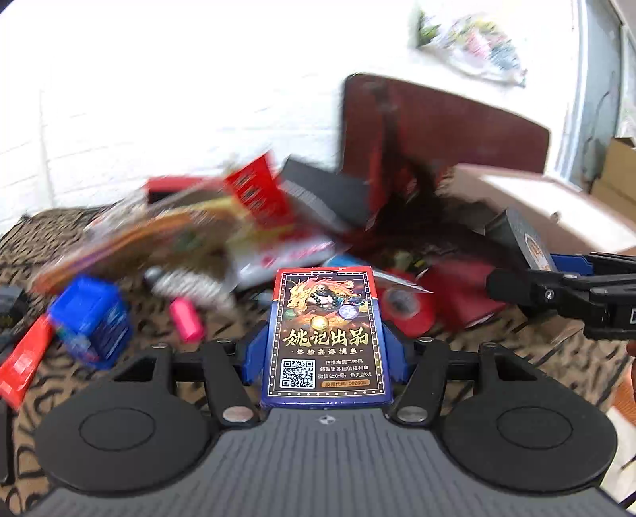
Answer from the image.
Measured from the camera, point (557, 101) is 28.7 in away.
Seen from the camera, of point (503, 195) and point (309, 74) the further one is point (309, 74).
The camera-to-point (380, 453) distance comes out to 1.9 in.
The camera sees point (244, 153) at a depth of 19.1 in.
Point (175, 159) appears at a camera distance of 17.3 in.
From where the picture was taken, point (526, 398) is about 2.2 in away.
